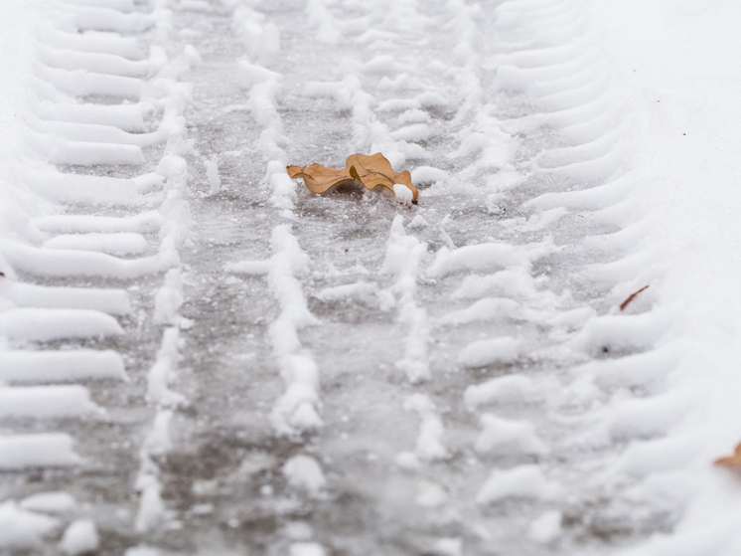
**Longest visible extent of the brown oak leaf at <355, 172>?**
9.0 centimeters

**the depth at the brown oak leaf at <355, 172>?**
78.2 centimeters

